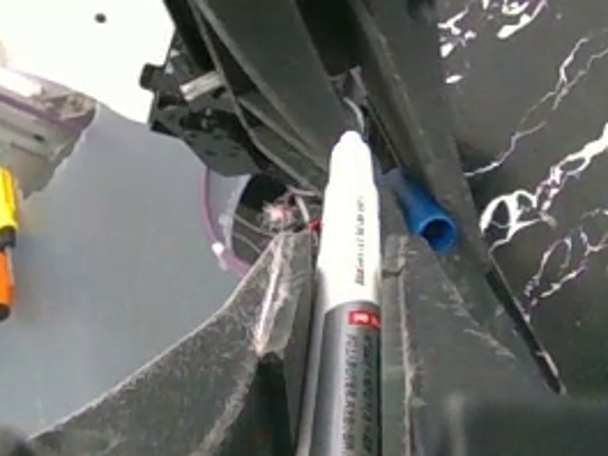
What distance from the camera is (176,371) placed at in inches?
3.72

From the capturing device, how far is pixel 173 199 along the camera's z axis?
2.453 ft

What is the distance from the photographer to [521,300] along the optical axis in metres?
0.493

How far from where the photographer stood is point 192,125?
526 millimetres

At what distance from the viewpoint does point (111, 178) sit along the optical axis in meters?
0.824

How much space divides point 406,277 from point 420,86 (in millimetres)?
141

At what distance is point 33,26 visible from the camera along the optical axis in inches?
19.91

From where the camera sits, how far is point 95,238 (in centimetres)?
81.0

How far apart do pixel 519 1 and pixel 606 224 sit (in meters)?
0.159

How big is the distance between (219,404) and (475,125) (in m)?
0.488

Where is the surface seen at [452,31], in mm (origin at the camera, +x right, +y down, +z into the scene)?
(91, -119, 593)

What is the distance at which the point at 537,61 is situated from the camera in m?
0.537

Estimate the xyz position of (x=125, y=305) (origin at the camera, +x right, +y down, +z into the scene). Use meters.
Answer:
(-0.126, 0.054, 0.745)

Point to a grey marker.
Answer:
(342, 381)

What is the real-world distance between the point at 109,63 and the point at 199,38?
24.2 centimetres
